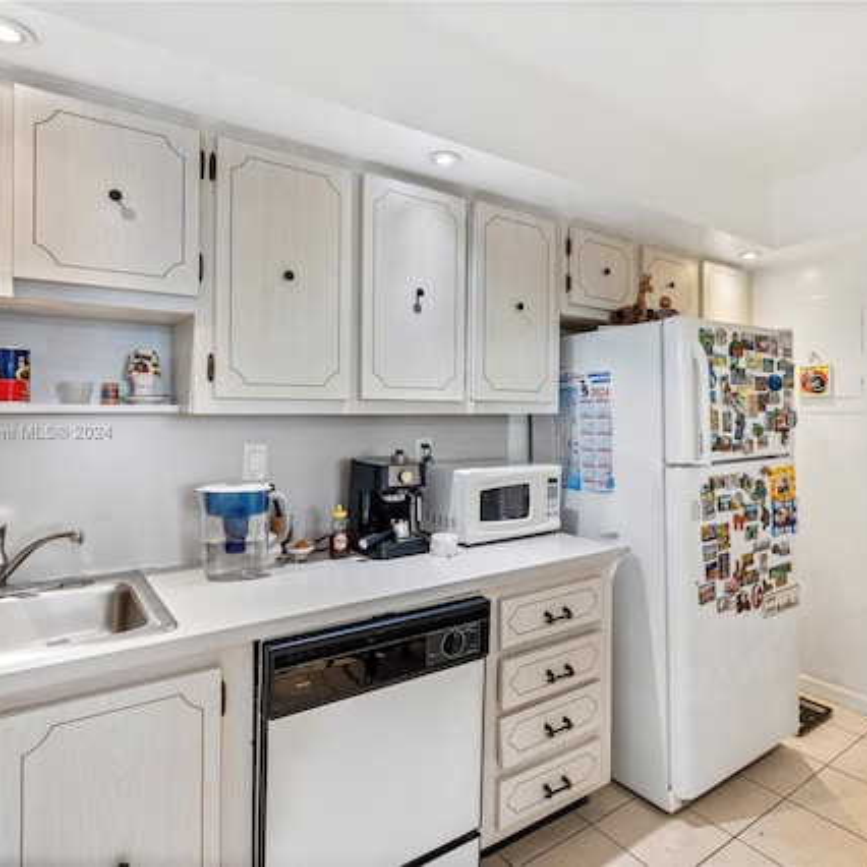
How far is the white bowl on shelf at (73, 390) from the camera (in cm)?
169.3
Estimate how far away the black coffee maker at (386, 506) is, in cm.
209.8
